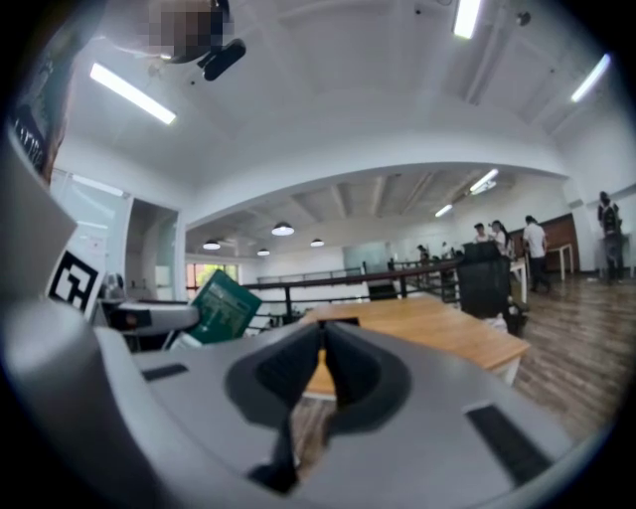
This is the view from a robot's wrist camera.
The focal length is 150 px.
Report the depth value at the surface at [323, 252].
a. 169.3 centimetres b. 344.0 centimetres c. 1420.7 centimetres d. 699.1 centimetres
d

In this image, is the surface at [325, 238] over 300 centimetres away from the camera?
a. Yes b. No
a

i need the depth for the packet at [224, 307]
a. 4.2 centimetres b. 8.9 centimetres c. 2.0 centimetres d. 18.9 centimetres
d

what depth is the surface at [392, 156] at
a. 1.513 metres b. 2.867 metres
a

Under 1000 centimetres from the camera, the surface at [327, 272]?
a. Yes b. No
a

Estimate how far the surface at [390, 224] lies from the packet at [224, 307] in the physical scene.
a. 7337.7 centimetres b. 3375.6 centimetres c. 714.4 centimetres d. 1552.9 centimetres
c

